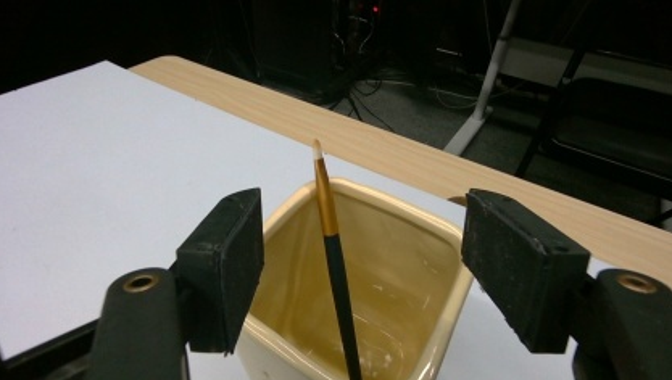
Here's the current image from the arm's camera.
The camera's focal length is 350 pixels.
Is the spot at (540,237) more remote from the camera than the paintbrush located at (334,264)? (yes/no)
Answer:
No.
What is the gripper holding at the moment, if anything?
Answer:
Nothing, its jaws are open
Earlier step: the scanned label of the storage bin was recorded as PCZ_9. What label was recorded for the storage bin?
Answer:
PCZ_9
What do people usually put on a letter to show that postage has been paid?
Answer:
A stamp
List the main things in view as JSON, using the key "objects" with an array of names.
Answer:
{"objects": ["paintbrush", "pale yellow square container", "table", "white sheet", "gripper jaws", "cables"]}
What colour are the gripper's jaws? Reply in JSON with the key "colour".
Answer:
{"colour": "black"}
